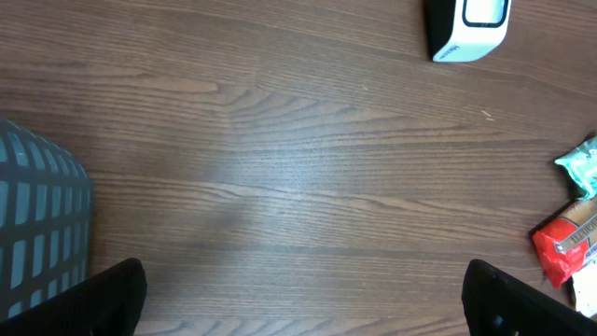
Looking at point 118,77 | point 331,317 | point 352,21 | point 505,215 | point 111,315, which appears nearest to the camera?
point 111,315

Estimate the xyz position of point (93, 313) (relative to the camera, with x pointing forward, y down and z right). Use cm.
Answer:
(7.3, 3.5, -5.0)

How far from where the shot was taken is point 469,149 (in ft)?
1.52

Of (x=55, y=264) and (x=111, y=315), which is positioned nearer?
(x=111, y=315)

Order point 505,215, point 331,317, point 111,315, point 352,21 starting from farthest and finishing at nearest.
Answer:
point 505,215 → point 352,21 → point 331,317 → point 111,315

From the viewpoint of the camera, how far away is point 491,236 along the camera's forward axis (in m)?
0.46

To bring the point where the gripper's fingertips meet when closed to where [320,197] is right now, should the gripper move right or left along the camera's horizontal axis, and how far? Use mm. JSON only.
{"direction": "right", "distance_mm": 28}

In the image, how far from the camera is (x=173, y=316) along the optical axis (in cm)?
34.7

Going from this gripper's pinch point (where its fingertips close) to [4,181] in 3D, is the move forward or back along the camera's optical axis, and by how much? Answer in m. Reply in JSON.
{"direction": "forward", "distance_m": 0.066}

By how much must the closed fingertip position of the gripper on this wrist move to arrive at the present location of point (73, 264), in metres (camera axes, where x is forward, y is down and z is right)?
(0.169, 0.050, -0.199)

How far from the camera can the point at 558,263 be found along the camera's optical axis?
17.68 inches

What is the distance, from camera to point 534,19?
1.687ft

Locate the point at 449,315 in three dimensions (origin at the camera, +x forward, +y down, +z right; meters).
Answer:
(0.434, 0.211, 0.216)

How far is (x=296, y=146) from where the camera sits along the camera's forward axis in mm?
396

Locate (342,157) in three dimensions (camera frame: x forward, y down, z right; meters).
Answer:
(0.411, -0.016, 0.058)

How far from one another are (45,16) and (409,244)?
528 millimetres

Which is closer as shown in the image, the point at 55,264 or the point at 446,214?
the point at 55,264

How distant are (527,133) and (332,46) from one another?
1.164ft

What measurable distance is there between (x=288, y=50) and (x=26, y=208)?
323 mm

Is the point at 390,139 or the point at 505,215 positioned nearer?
the point at 390,139

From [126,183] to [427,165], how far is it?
0.40m

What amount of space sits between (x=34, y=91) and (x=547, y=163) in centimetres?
72.7

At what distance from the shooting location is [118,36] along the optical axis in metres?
0.35

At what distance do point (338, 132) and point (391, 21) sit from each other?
0.625 feet

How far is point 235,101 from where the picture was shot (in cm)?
38.1

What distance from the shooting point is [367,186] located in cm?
41.7

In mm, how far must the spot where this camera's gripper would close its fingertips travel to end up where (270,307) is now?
313
